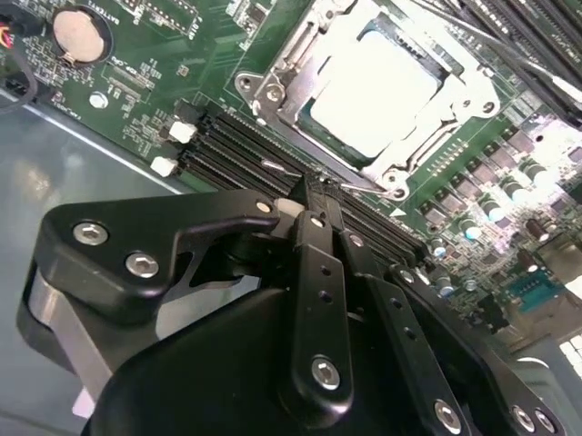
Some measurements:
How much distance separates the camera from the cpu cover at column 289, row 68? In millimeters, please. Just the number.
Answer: 150
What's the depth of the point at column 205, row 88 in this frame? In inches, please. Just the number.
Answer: 6.4
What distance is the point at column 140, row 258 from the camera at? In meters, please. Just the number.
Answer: 0.072
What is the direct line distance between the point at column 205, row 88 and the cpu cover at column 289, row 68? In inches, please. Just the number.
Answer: 1.6
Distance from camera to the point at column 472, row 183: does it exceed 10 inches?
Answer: Nope.
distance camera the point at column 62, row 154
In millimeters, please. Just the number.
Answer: 158
